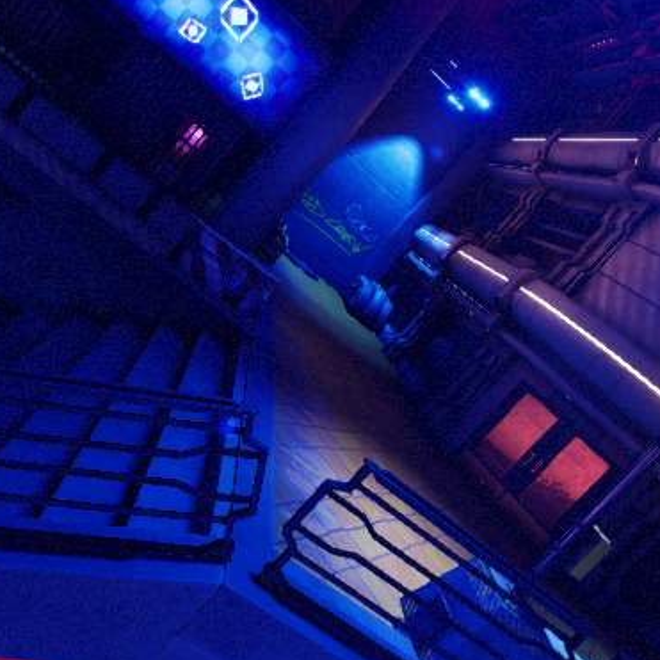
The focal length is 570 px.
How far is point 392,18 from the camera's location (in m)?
15.8

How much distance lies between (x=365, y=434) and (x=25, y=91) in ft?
26.8

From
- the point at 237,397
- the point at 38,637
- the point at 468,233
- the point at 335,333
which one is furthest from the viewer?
the point at 468,233

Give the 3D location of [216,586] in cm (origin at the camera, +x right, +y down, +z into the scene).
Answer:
(-79, 176, 424)

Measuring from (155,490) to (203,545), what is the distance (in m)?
1.53

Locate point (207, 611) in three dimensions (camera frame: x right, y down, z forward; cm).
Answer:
(-85, 195, 429)

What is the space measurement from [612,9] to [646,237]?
27.7ft

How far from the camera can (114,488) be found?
19.6 feet

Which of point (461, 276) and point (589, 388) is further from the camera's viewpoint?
point (461, 276)

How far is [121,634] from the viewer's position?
4.28 m

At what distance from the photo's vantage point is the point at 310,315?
51.8 feet

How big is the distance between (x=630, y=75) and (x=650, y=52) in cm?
119

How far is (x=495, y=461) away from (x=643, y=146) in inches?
323

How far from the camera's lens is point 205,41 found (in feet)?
47.3

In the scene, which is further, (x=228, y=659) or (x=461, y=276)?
(x=461, y=276)

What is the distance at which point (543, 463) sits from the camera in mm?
13153

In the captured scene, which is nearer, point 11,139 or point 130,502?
point 130,502

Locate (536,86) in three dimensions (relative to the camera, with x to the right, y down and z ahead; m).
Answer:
(8.17, -9.67, 21.31)

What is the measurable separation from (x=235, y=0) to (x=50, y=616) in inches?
574

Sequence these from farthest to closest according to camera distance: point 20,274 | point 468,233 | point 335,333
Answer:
point 468,233
point 335,333
point 20,274

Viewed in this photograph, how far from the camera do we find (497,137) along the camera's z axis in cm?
2182

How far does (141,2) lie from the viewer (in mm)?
13996

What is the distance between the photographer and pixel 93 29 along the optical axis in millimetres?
15102
